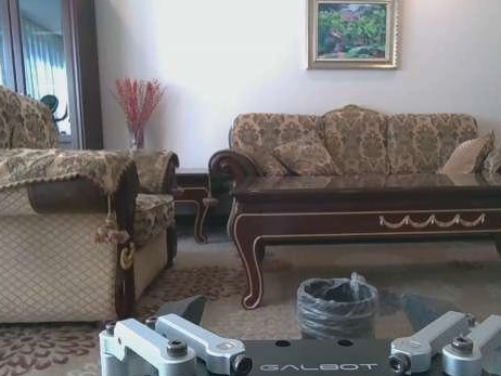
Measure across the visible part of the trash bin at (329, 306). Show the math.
True size ≈ 22.3 cm
Opposite edges: (296, 308), (377, 304)
Apparent size = sqrt((377 - 296)^2 + (308 - 304)^2) = 81 px
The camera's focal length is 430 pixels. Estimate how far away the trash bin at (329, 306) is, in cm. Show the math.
Depth = focal length * true size / apparent size = 430 * 22.3 / 81 = 118.4 cm
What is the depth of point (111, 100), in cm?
365.9
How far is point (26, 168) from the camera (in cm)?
134.7
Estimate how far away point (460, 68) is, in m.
3.760
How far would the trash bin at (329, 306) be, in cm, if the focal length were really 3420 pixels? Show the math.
Depth = focal length * true size / apparent size = 3420 * 22.3 / 81 = 941.6 cm
